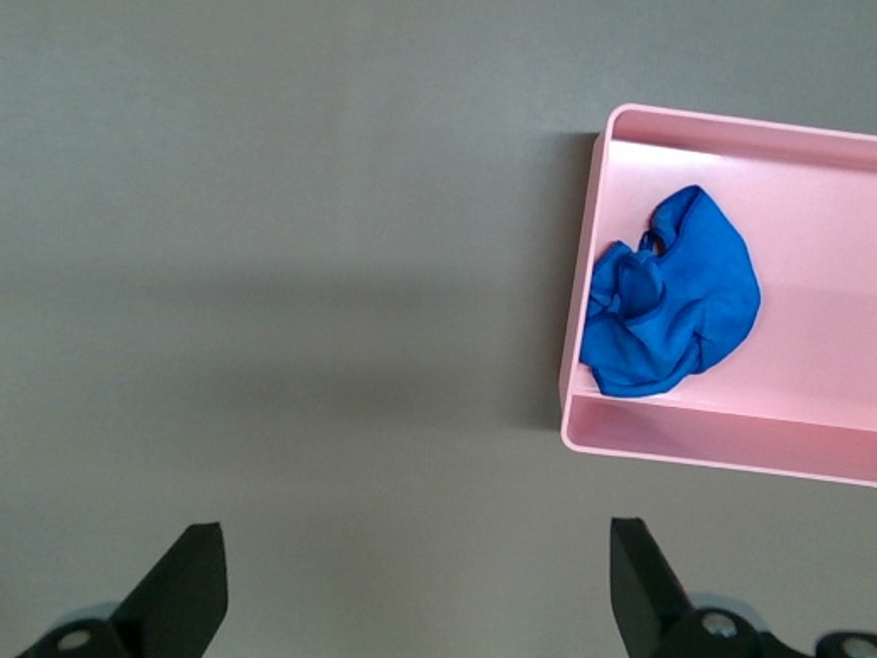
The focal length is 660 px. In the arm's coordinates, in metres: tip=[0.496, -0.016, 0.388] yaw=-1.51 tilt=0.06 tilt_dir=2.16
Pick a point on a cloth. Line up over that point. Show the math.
Cloth: at (672, 296)
Spot straight below the gripper: (467, 297)
Offset right in the picture: about 0.165 m
Offset up in the picture: about 0.004 m
Picture right, in the arm's axes = (cos(yaw), sin(yaw)) = (cos(-1.51), sin(-1.51)) = (0.061, -0.998)
Picture up, in the arm's axes = (-sin(yaw), cos(yaw)) = (0.998, 0.061)
Move = offset right * picture right + offset up * picture up = 0.165 * (0.061, -0.998) + 0.004 * (0.998, 0.061) = (0.014, -0.164) m
Goal = tip + move = (0.496, -0.016) + (0.014, -0.164) = (0.510, -0.180) m
Distance to move = sqrt(0.014^2 + (-0.164)^2) = 0.165 m
Lined up already (within 0.02 m)? 0.165 >= 0.02, so no
